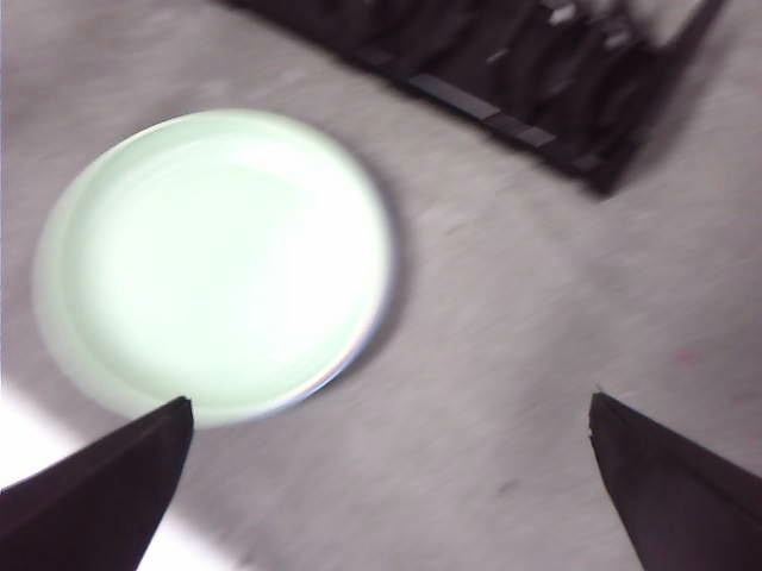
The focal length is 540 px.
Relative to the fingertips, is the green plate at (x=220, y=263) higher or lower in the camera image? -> higher
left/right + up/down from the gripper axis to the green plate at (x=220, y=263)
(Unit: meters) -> left: 0.114 m; down: 0.046 m
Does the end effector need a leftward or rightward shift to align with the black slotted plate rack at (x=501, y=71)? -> right
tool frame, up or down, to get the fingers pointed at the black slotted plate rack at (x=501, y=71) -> up
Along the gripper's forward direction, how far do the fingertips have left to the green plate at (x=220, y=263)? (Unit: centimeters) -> 23.8 cm
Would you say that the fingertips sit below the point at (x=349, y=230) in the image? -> yes
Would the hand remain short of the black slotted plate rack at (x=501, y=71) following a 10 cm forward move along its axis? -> yes
